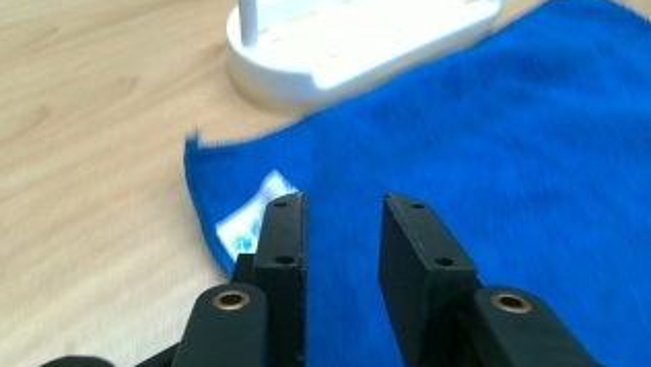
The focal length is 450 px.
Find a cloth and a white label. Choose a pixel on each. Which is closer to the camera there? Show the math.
Cloth: at (532, 165), depth ≈ 19.4 cm
White label: at (246, 217), depth ≈ 17.1 cm
Comparison: 17.1 < 19.4
Closer to the camera: white label
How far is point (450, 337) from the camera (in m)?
0.08
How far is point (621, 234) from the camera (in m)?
0.17
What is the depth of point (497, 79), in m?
0.22
